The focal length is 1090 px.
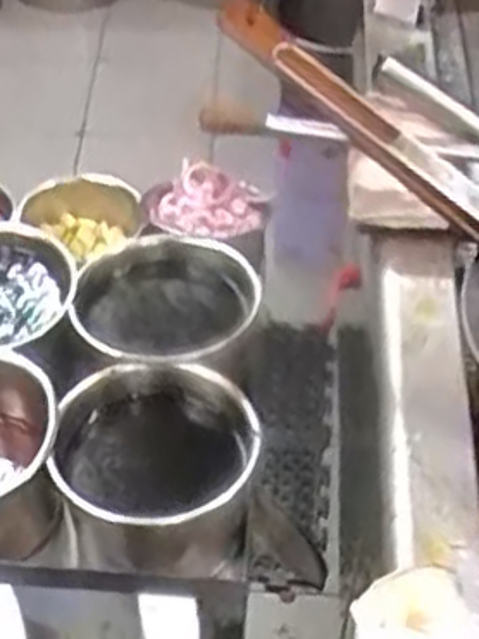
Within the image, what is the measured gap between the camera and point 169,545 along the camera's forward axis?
31.93 inches

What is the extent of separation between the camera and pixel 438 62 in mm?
1365

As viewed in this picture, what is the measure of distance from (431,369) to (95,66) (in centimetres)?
194.3

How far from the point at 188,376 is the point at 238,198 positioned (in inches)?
8.81

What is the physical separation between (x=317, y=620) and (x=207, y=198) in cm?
84.9

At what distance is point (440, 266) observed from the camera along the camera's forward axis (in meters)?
1.04

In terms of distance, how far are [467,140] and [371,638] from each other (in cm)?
54.1

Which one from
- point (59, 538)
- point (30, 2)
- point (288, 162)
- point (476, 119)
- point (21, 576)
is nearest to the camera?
point (21, 576)

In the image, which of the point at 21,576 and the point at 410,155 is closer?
the point at 21,576

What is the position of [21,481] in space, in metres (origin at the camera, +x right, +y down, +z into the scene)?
(-0.164, 0.122, 0.806)

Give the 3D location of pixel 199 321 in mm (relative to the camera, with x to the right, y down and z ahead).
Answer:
(-34, 2, 918)

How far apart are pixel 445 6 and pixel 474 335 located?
848mm

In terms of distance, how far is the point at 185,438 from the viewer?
34.82 inches

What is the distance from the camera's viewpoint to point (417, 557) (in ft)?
2.75

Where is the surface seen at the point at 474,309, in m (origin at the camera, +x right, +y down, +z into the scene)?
(0.176, -0.006, 0.845)

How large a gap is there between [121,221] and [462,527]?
16.92 inches

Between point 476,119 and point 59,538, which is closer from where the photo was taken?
point 59,538

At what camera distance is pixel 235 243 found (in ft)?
3.15

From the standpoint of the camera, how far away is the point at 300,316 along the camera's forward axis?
204.4 centimetres

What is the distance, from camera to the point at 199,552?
81.0 centimetres

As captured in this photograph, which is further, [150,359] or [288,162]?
[288,162]

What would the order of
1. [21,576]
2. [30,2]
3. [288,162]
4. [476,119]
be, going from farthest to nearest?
[30,2] → [288,162] → [476,119] → [21,576]

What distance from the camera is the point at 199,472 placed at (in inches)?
34.60
